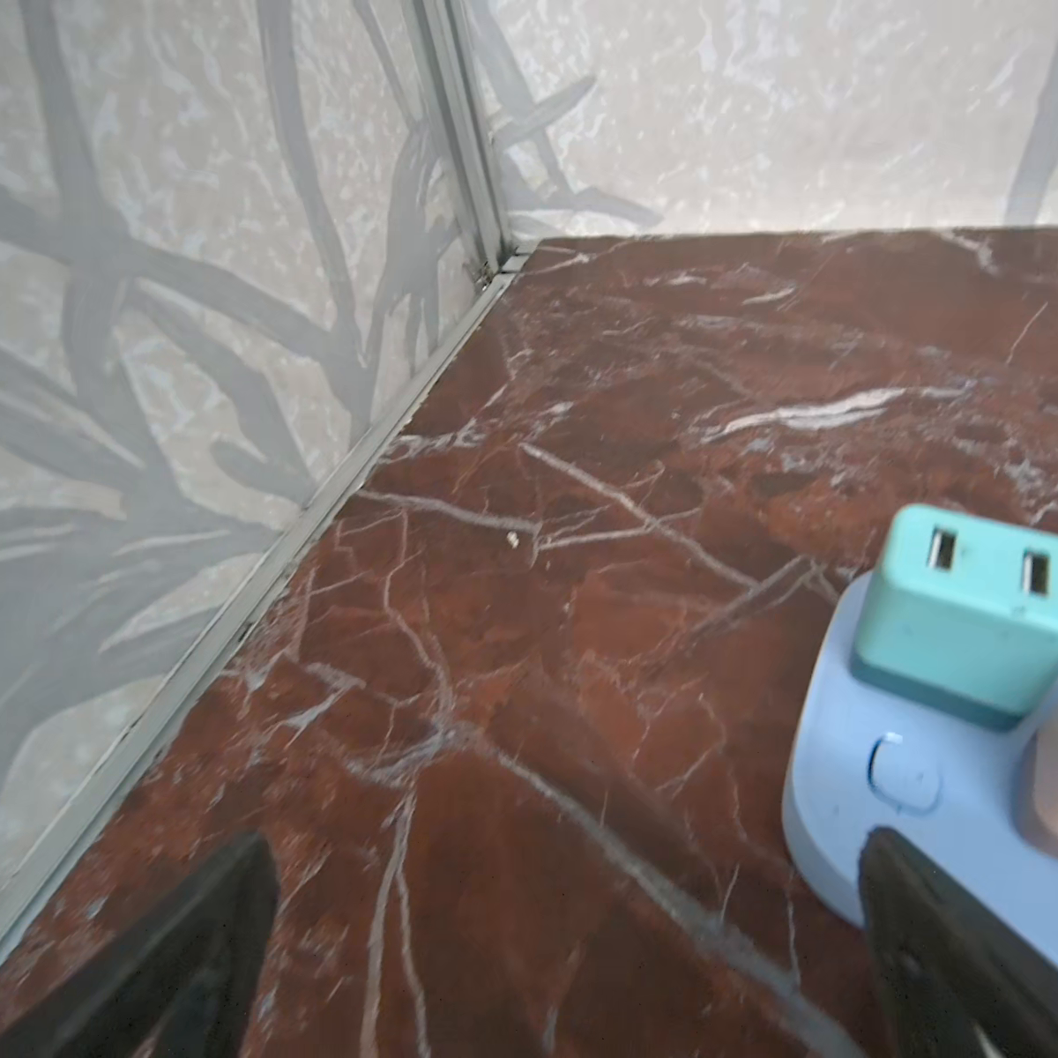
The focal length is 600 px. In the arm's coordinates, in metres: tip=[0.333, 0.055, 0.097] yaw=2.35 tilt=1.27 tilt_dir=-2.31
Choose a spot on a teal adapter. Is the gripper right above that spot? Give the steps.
Teal adapter: pixel (979, 607)
Going straight down, the gripper lands at: (621, 991)
Gap right in the image ≈ 0.090 m
Gap up in the image ≈ 0.047 m
Image right, in the arm's axes = (cos(yaw), sin(yaw)) = (cos(2.35), sin(2.35)) = (-0.703, 0.711)
Image up, in the arm's axes = (-sin(yaw), cos(yaw)) = (-0.711, -0.703)
Move = gap right * image right + gap up * image up = 0.090 * (-0.703, 0.711) + 0.047 * (-0.711, -0.703) = (-0.097, 0.031) m
Goal = tip + move = (0.333, 0.055) + (-0.097, 0.031) = (0.236, 0.086) m
Length of the move = sqrt((-0.097)^2 + 0.031^2) = 0.102 m
Lined up (within 0.02 m)? 0.102 >= 0.02, so no
